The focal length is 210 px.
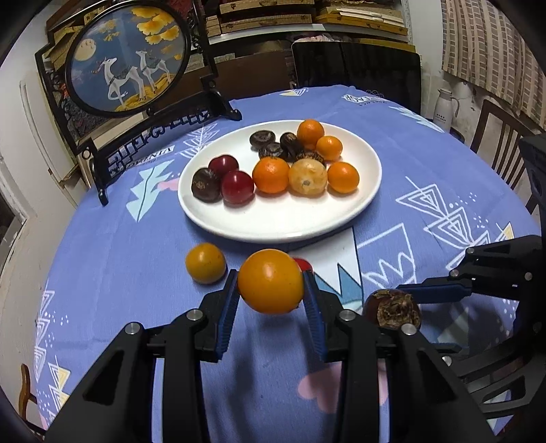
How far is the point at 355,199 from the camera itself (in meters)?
0.216

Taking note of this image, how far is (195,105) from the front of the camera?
1.480 ft

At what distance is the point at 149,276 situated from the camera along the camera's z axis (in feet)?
0.662

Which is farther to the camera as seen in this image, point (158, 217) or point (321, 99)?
point (321, 99)

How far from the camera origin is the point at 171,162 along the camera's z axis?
37.6 centimetres

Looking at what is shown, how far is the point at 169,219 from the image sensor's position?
10.17 inches

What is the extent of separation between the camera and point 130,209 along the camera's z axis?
0.297 metres

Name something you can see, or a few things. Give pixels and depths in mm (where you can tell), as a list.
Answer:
- dark chair (355, 75)
- small orange fruit (205, 263): 169 mm
- black stand (129, 57)
- white plate (280, 222): 217 mm
- white kettle (443, 105)
- large orange fruit (270, 280): 101 mm

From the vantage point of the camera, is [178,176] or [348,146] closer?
[348,146]

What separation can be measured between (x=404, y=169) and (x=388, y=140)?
3.54 inches

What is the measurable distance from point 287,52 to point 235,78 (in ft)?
1.116

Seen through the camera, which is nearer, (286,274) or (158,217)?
(286,274)

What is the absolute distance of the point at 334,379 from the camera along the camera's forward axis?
0.115 meters

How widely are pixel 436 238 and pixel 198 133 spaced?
1.708ft

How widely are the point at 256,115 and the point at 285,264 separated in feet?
1.581

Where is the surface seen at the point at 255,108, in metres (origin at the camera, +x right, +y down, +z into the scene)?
(-0.041, -0.319, 0.519)

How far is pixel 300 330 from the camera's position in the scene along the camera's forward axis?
14.6 centimetres

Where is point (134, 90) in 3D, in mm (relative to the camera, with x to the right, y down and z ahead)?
(-300, -297, 321)
